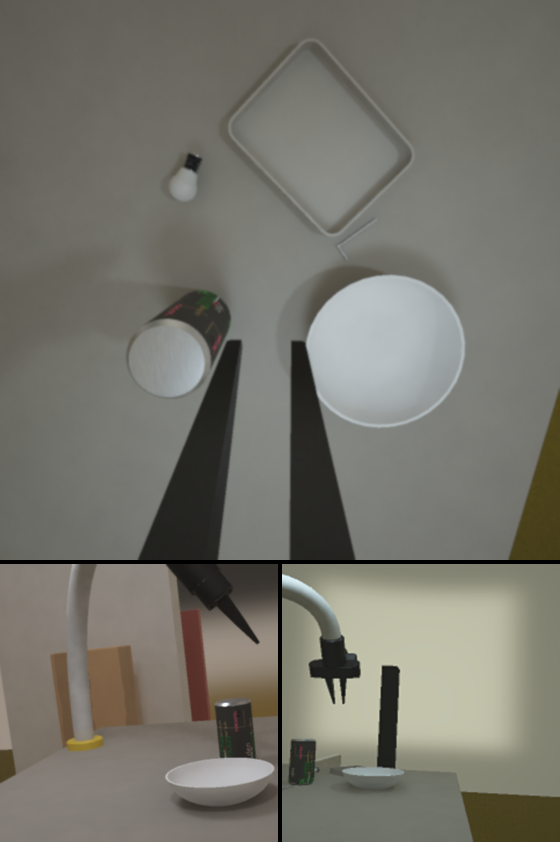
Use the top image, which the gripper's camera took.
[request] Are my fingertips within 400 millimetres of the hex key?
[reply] yes
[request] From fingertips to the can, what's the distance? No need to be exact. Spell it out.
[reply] one hundred thirty millimetres
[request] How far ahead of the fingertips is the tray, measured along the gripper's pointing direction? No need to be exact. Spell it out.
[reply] two hundred sixty-four millimetres
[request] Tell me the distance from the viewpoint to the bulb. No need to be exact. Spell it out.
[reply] three hundred twenty millimetres
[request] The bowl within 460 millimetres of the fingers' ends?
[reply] yes
